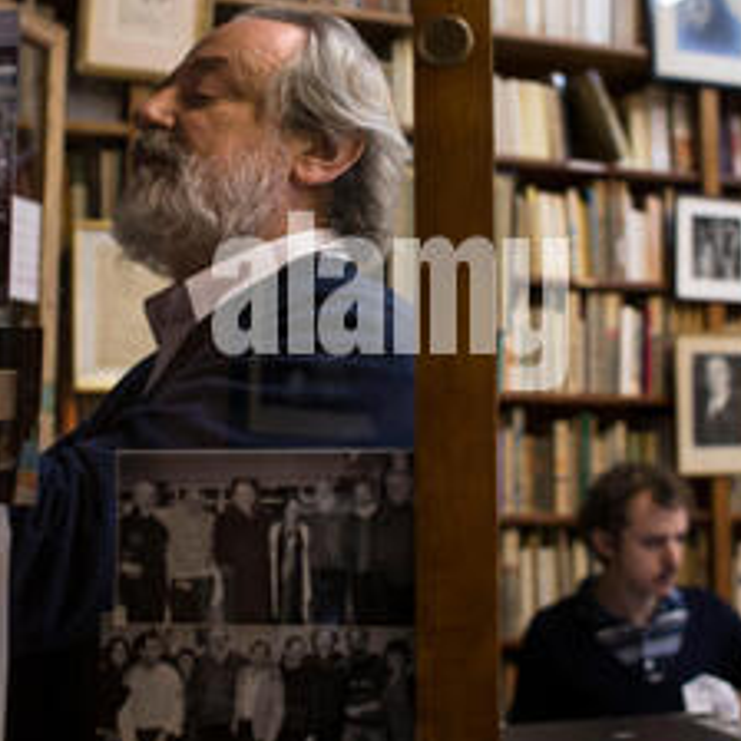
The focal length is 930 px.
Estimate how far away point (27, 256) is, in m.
1.03
